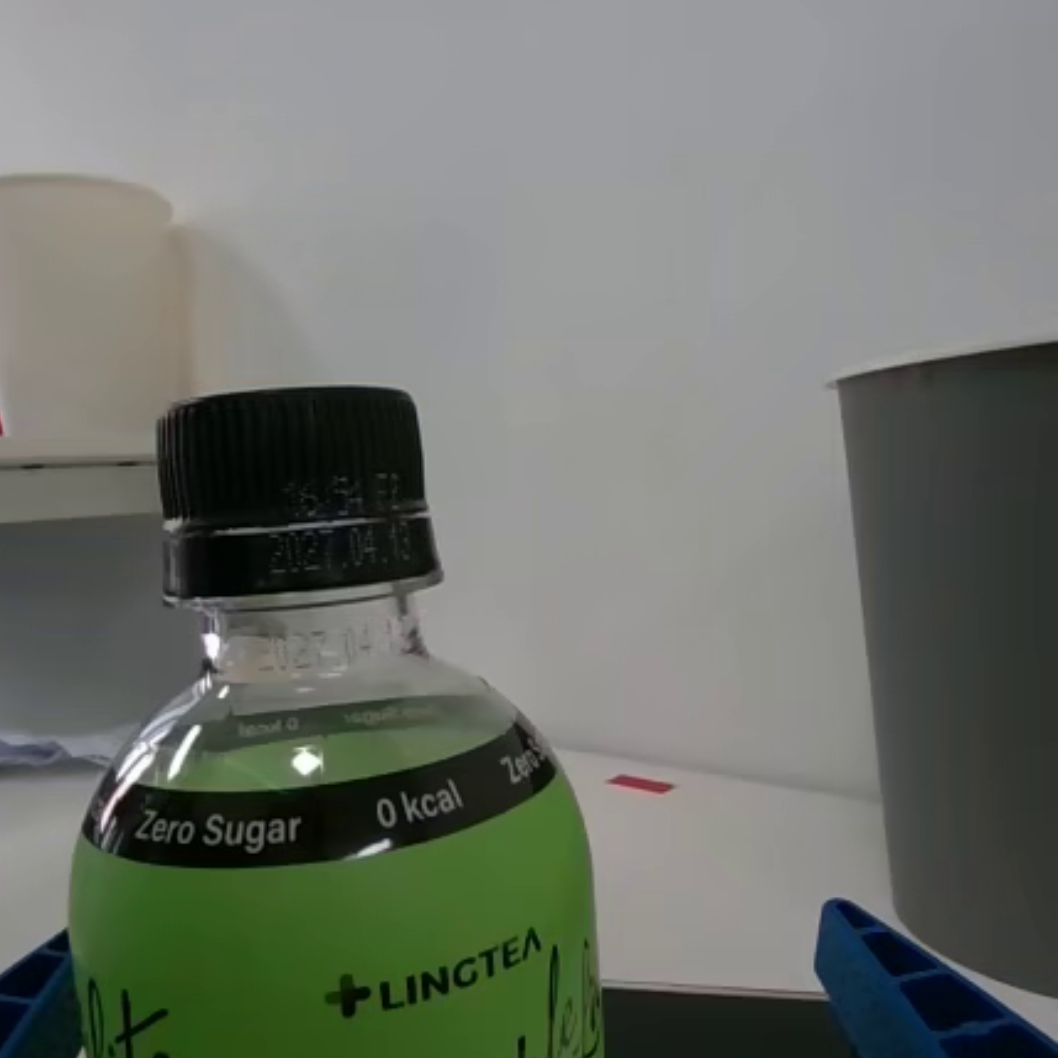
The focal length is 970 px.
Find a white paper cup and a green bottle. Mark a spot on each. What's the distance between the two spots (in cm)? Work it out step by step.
White paper cup: pixel (72, 302), depth ≈ 85.5 cm
Green bottle: pixel (336, 965), depth ≈ 9.1 cm
Offset across the image ≈ 48.2 cm
Depth offset = 85.5 - 9.1 = 76.4 cm
Total distance = sqrt(offset across the image^2 + depth offset^2) = sqrt(48.2^2 + 76.4^2) = 90.3 cm
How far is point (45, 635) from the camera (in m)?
1.197
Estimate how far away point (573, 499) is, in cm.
67.1
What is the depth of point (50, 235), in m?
0.835
